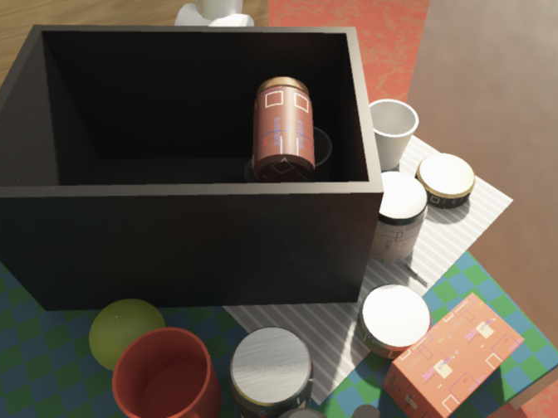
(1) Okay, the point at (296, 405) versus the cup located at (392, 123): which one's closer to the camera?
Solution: the point at (296, 405)
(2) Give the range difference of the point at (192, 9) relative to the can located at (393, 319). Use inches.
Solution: Something like 4.2 inches.
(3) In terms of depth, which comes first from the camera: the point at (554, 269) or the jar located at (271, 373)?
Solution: The closer one is the jar located at (271, 373).
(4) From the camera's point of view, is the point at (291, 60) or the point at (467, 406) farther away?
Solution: The point at (291, 60) is farther.
